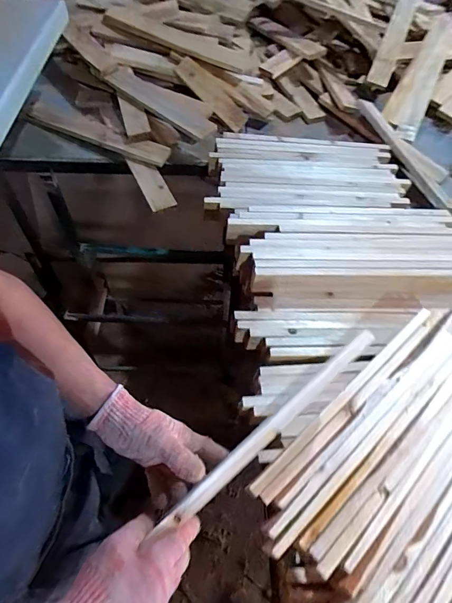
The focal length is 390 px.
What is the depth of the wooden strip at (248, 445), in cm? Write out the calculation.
Endpoints: (157, 534), (370, 332)
Real size ≈ 37.6 cm
Size in pixels = √((370 - 157)² + (534 - 332)²) = 294 px
Depth = focal length · real size / size in pixels = 390 · 37.6 / 294 = 49.9 cm
